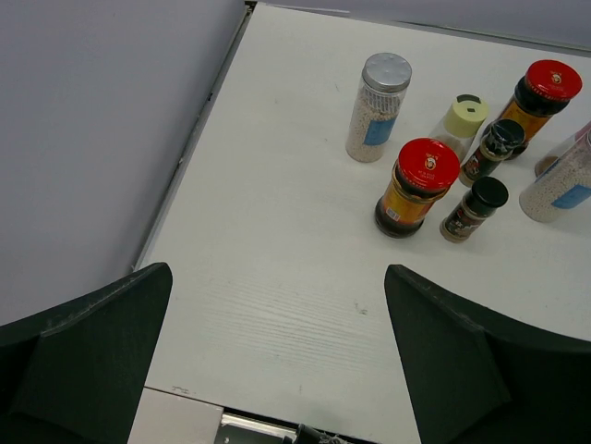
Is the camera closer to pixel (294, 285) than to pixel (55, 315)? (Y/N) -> N
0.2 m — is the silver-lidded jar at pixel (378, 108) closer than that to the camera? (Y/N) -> N
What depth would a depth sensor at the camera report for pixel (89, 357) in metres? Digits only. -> 0.086
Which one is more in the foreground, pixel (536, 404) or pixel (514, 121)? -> pixel (536, 404)
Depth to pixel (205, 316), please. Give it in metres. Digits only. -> 0.435
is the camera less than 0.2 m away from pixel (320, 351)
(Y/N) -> N
